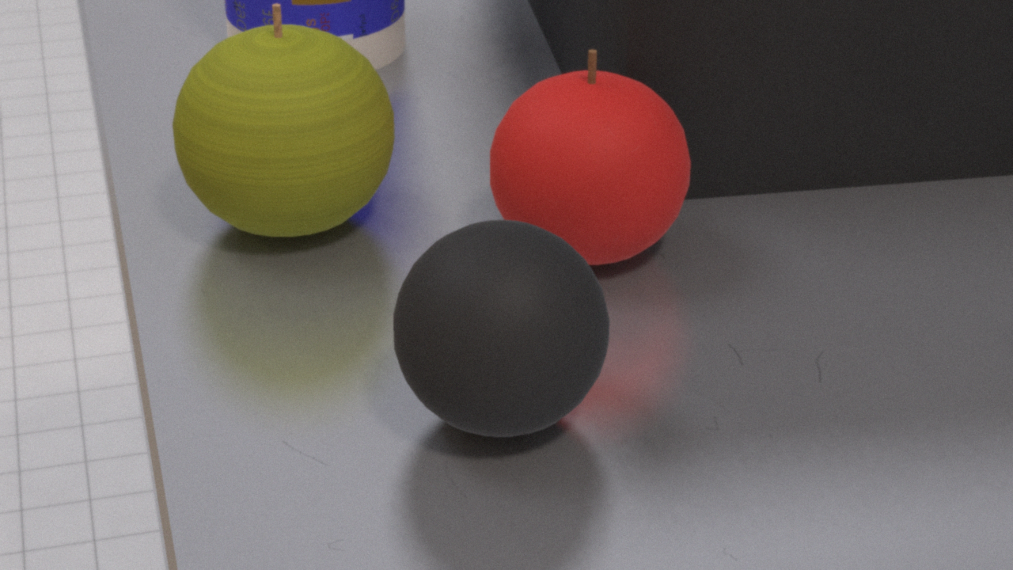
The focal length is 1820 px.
Q1. what is distance between the ball seen at column 501, row 328 and the spot at column 271, row 167
A1. 0.123 m

Q2. what is distance between the spot at column 641, row 207 and the spot at column 316, row 439
A2. 0.122 m

Q3. what is distance between the spot at column 970, row 18 and the spot at column 344, row 520
A3. 0.271 m

Q4. what is distance between the spot at column 457, row 42 and the spot at column 506, row 265
A4. 0.276 m

Q5. Does the ball seen at column 501, row 328 fall at a range of less than 0.6 m from the camera?
A5. yes

Q6. From the camera's point of view, is the spot at column 970, row 18 or the spot at column 506, row 265 farther away?
A6. the spot at column 970, row 18

Q7. I need to know: is the spot at column 457, row 42 over 0.3 m from the camera?
A7. yes

